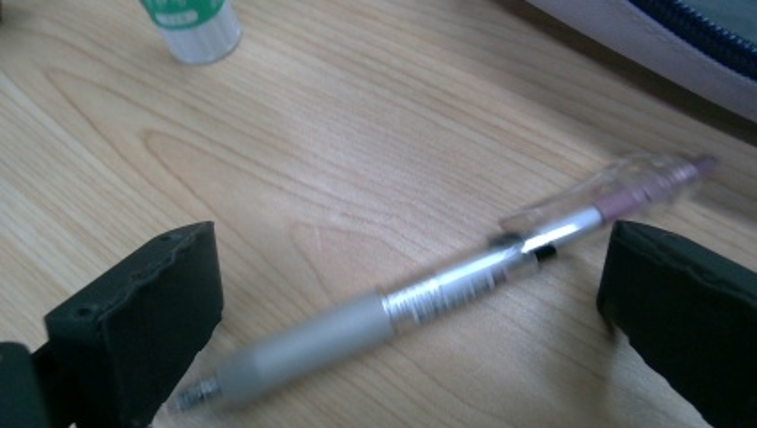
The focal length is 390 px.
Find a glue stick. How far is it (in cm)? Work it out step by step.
Position in the image: (191, 22)
Edges: (161, 32), (240, 32)
Apparent size = 240 - 161 = 79 px
Real size ≈ 2.4 cm
Distance = focal length · real size / apparent size = 390 · 2.4 / 79 = 11.8 cm
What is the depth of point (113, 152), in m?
0.120
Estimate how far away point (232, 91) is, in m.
0.127
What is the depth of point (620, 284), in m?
0.077
